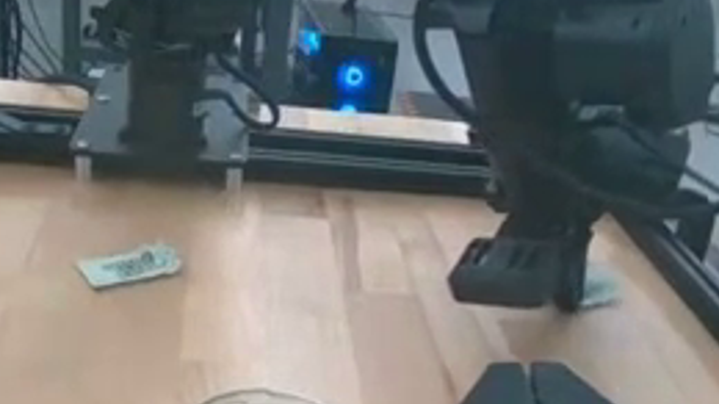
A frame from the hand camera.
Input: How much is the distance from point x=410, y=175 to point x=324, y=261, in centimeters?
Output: 15.9 cm
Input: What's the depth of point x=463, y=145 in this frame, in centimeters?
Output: 80.9 cm
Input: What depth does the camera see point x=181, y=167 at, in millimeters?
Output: 692 mm
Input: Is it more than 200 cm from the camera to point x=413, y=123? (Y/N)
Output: N
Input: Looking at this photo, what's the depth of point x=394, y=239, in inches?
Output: 25.8 in
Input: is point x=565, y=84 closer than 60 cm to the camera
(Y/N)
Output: Y
